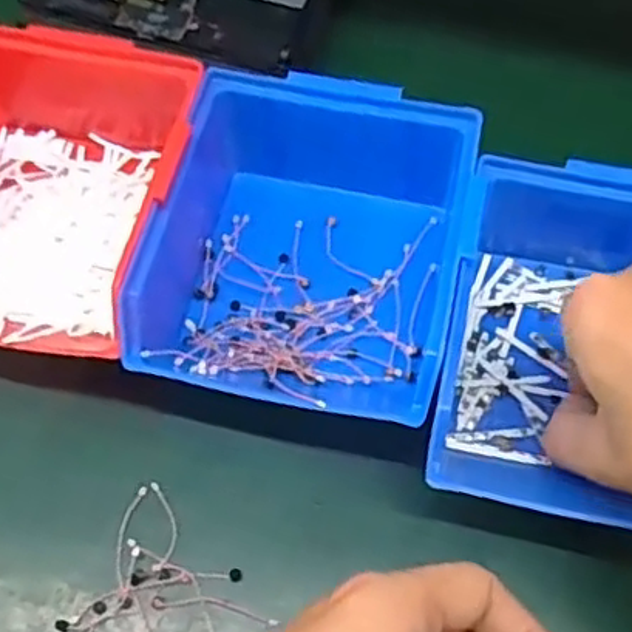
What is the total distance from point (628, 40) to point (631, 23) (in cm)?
2.0

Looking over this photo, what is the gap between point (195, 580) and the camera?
1.100ft

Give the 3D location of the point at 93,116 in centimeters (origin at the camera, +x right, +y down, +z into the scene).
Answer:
(-11.1, -9.9, 44.0)

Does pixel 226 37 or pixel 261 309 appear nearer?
pixel 261 309

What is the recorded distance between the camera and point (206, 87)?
37.2 cm

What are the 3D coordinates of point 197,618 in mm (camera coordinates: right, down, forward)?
(-46, 117, 329)

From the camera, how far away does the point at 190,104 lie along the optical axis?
366 millimetres

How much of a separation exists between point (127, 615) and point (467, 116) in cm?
24.3

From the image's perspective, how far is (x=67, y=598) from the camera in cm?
33.5

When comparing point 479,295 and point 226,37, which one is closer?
point 479,295

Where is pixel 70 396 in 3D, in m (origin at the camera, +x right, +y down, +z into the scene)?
(-0.108, 0.035, 0.381)

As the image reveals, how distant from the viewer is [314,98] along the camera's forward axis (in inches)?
14.59

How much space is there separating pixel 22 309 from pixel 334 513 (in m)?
0.157

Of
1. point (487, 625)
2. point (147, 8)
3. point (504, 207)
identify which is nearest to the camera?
point (487, 625)

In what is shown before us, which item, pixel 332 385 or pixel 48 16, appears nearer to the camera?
pixel 332 385

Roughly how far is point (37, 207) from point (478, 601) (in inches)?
10.19

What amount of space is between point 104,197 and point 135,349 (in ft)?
0.316

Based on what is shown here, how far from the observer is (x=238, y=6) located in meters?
0.464

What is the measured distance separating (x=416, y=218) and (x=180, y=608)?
7.96 inches

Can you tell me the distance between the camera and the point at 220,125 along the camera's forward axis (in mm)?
382

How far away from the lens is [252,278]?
398 millimetres

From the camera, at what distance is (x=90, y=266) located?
375 mm

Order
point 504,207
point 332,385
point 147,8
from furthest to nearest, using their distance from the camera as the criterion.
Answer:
point 147,8, point 504,207, point 332,385
